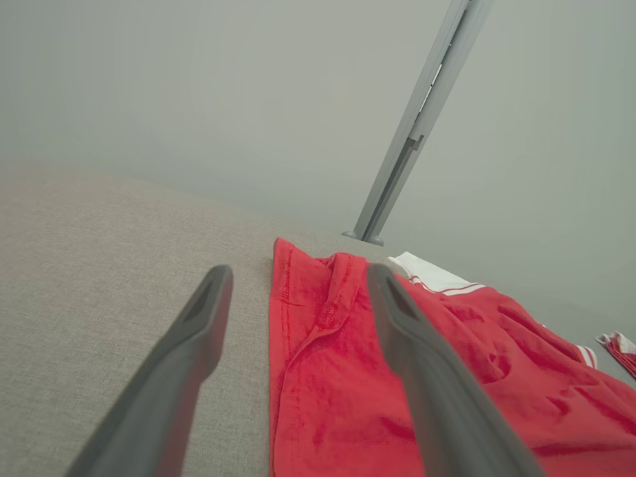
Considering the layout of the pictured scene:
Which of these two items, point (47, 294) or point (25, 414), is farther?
point (47, 294)

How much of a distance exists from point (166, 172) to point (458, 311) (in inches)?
25.41

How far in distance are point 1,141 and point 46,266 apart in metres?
0.658

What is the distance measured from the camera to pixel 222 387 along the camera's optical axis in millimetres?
225

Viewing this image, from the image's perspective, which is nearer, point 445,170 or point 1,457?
point 1,457

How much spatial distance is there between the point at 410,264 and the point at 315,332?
23.4 cm

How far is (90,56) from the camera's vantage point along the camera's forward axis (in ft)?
1.983

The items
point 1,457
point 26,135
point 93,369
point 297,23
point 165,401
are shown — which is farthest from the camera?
point 26,135

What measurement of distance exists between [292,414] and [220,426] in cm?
4.5

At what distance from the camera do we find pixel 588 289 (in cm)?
95.8

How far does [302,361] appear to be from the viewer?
255 mm

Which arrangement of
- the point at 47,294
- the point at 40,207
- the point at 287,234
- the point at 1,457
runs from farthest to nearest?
the point at 287,234
the point at 40,207
the point at 47,294
the point at 1,457

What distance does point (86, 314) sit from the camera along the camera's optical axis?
237 mm

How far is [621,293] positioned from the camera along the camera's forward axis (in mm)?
972

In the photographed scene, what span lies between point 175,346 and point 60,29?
78.3cm

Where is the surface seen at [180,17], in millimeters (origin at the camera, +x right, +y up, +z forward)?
(-247, 398, 583)

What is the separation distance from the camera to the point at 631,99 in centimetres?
70.4

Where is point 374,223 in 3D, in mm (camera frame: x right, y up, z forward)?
(134, 35, 829)

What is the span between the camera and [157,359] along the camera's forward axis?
7.1 cm

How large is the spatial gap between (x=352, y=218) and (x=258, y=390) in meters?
0.611

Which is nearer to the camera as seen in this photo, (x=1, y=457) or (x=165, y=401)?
(x=165, y=401)

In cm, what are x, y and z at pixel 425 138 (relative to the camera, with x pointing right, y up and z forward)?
(22.7, 21.3, 72.9)

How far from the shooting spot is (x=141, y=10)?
1.880ft
